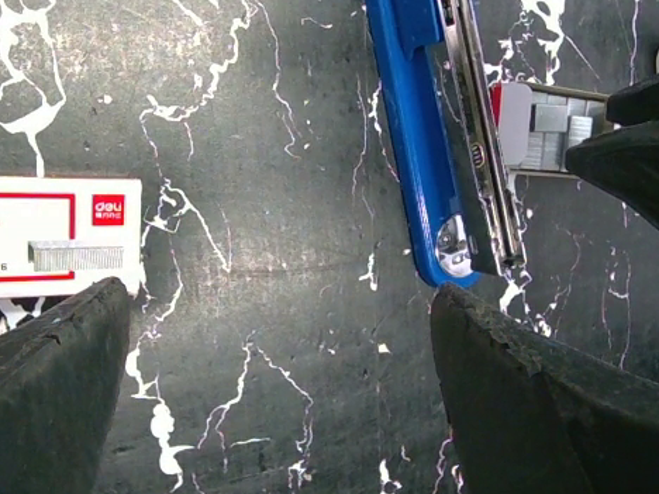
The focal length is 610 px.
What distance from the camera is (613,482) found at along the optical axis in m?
0.07

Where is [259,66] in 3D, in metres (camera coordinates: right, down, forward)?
(-0.026, -0.066, 0.219)

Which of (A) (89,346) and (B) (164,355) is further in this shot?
(B) (164,355)

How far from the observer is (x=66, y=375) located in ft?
0.35

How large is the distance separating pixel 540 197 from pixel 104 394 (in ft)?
0.76

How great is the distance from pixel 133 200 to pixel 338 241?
0.09 metres

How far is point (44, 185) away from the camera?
6.93 inches

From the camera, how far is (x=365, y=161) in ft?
0.81

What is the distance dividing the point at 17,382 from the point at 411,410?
21.7 cm

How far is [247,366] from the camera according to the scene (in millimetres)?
236

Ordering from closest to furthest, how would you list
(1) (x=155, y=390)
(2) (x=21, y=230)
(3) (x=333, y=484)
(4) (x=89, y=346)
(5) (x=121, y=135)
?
(4) (x=89, y=346) < (2) (x=21, y=230) < (5) (x=121, y=135) < (1) (x=155, y=390) < (3) (x=333, y=484)

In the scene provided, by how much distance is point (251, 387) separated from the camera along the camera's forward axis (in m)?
0.24

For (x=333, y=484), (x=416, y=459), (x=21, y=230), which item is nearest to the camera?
(x=21, y=230)

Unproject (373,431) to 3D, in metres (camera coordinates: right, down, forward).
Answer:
(0.019, 0.081, 0.272)

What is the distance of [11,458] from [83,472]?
0.03m

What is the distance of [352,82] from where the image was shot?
23.9 centimetres

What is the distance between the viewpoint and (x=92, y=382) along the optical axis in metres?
0.12

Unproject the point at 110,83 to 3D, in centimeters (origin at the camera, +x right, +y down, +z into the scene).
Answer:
(-7.3, -5.4, 19.5)

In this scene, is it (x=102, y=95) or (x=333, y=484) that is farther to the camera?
(x=333, y=484)

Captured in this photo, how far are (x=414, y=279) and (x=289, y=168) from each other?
0.08m

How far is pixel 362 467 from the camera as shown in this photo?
0.892 feet

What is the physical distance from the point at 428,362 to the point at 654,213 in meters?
0.11

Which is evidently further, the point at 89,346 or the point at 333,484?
the point at 333,484
